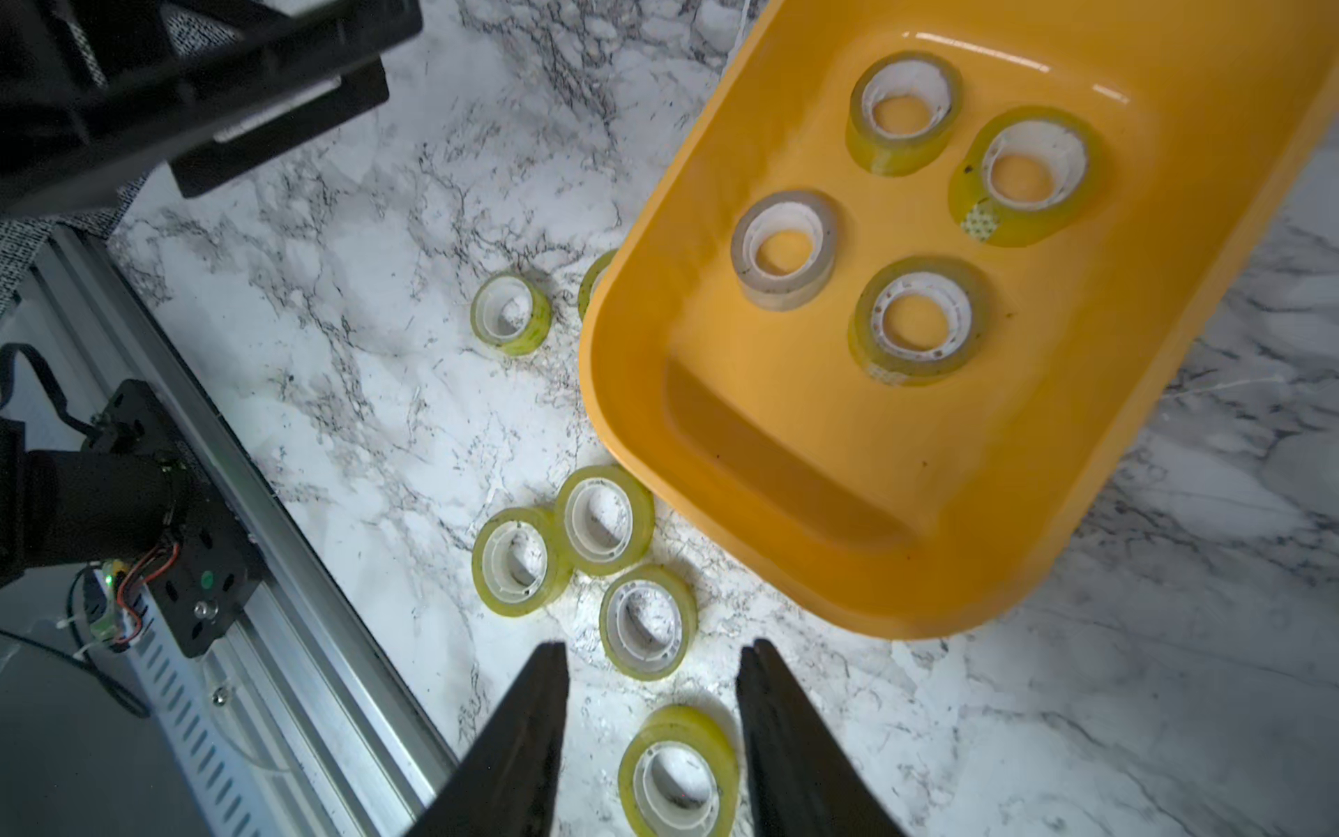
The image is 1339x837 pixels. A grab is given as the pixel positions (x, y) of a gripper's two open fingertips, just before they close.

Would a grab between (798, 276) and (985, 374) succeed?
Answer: No

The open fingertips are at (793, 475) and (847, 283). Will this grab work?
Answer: No

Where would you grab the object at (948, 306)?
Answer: [[891, 403], [932, 252]]

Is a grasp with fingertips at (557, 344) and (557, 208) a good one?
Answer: No

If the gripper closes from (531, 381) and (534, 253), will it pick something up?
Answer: Yes

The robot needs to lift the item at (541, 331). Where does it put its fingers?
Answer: [[489, 368], [546, 270]]

